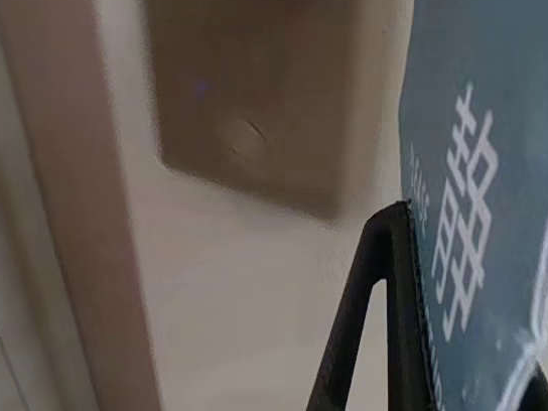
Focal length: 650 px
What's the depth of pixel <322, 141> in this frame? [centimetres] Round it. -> 20 centimetres
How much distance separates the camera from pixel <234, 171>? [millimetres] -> 230 millimetres
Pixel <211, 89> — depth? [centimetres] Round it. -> 21 centimetres
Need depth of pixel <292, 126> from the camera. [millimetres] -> 201 millimetres
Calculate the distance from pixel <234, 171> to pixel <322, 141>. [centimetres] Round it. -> 4 centimetres
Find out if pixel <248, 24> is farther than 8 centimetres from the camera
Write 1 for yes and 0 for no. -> 1
